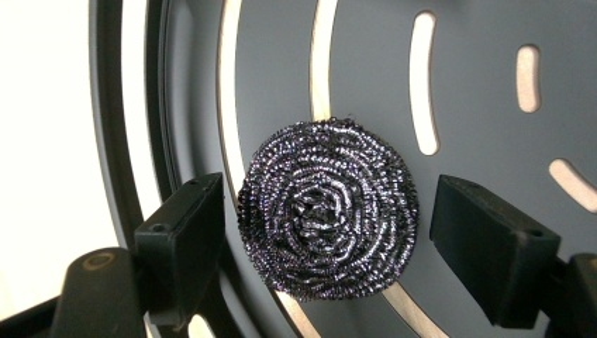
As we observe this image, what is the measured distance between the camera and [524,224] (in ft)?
0.211

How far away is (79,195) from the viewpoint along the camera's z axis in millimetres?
146

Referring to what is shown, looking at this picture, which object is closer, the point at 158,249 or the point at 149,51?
the point at 158,249

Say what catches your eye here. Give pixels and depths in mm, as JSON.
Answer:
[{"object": "steel-wool scourer", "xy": [327, 217], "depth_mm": 91}]

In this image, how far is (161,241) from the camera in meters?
0.064

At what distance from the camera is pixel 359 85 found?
0.129 meters

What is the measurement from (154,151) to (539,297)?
0.468 feet

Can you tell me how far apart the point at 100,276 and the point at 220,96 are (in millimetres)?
94

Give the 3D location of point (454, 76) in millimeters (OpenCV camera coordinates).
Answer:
(64, -38, 125)

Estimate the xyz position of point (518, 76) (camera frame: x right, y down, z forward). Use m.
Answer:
(0.089, -0.037, 0.122)

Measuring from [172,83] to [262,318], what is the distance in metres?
0.112

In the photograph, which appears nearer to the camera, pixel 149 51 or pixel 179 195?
pixel 179 195

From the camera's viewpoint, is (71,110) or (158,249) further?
(71,110)

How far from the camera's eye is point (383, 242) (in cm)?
9.1

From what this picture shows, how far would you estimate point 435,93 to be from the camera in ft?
0.412

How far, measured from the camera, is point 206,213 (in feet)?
0.269

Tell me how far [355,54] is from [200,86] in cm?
6.8

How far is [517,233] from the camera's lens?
0.062m
